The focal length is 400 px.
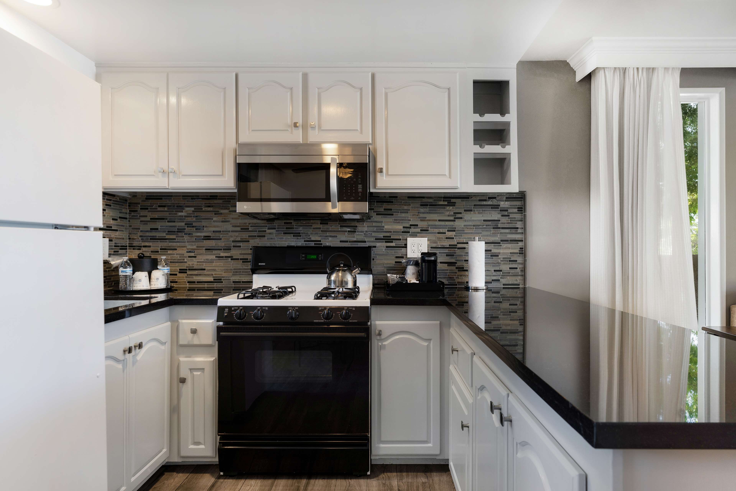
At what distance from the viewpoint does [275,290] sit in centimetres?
212

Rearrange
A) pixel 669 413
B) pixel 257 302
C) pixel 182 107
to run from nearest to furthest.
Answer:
pixel 669 413 → pixel 257 302 → pixel 182 107

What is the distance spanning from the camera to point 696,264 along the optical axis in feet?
7.68

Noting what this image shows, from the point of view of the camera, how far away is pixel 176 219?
2510mm

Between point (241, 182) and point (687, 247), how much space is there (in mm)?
2437

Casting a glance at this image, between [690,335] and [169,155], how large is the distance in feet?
7.97

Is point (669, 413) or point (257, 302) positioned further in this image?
point (257, 302)

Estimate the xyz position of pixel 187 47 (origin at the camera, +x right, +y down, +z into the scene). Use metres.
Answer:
(-0.94, -1.04, 2.09)

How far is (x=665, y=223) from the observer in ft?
7.11

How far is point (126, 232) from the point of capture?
2.50 m

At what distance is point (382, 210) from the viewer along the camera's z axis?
2.48 m

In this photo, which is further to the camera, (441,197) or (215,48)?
(441,197)

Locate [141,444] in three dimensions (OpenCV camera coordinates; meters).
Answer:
(-1.00, 0.88, 1.76)

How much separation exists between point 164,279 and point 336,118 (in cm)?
139

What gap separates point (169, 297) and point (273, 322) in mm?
634

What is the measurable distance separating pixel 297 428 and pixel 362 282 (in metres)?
0.88

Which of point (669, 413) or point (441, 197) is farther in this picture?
point (441, 197)

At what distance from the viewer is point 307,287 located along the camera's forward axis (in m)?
2.40

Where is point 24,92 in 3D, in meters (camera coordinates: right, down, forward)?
(-0.73, -0.32, 0.84)

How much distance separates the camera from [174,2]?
1699 millimetres

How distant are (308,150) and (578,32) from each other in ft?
4.96

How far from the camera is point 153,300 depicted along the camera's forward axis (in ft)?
6.08

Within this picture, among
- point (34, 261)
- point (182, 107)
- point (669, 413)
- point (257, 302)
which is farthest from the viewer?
point (182, 107)
